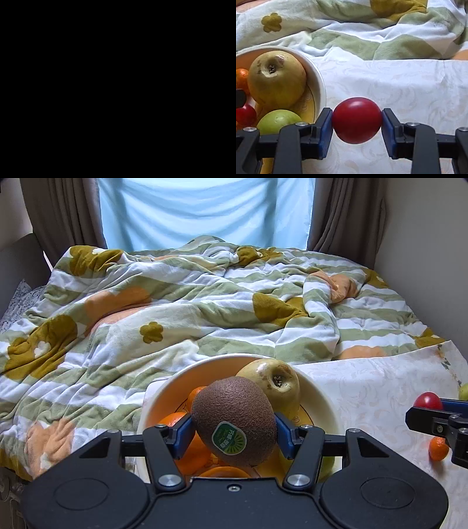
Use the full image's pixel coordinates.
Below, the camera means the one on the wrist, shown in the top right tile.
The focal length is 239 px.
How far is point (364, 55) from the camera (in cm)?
56.6
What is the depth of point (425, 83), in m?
0.288
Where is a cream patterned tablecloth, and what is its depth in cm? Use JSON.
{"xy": [464, 91], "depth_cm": 27.0}
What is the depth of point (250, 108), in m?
0.265
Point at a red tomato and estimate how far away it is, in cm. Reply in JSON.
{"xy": [357, 119], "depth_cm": 13.0}
